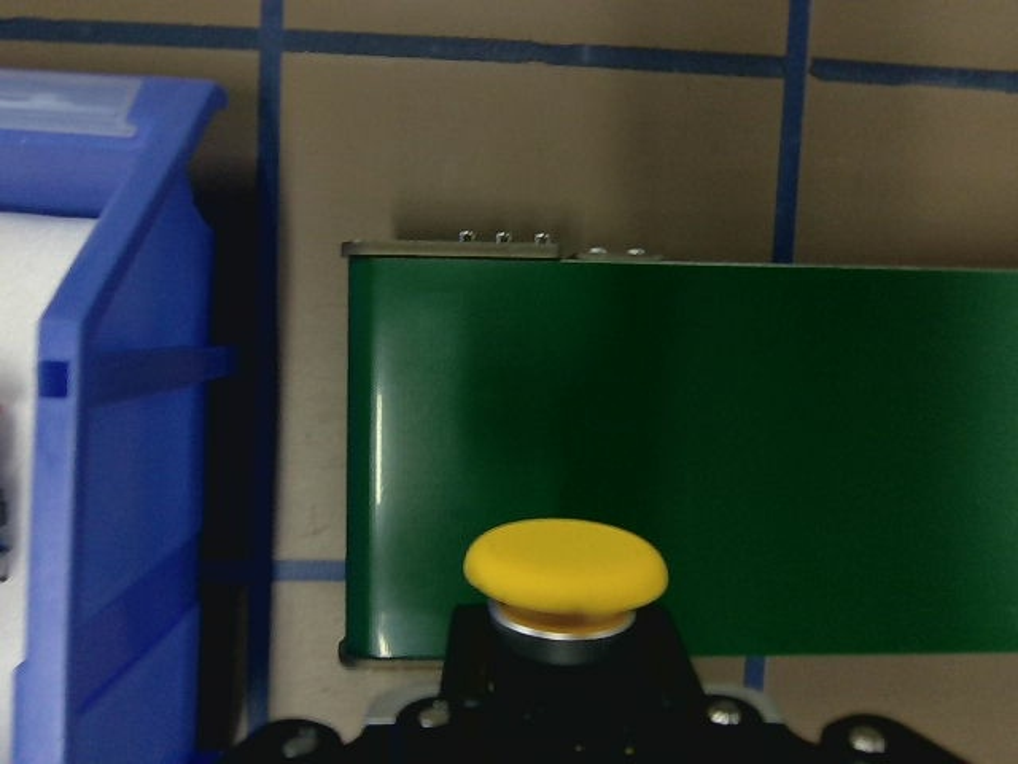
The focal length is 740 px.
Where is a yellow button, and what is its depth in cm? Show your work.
Position in the image: (581, 569)
Endpoints: (465, 560), (666, 575)
Size in the image = sqrt((666 - 465)^2 + (575 - 560)^2) = 202 px
Physical size: about 3.9 cm
Depth = focal length * physical size / size in the image = 740 * 3.9 / 202 = 14.3 cm
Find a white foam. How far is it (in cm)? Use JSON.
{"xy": [40, 245], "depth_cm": 30.0}
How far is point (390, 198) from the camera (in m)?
0.33
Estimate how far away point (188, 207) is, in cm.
29.3
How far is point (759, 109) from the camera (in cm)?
33.9
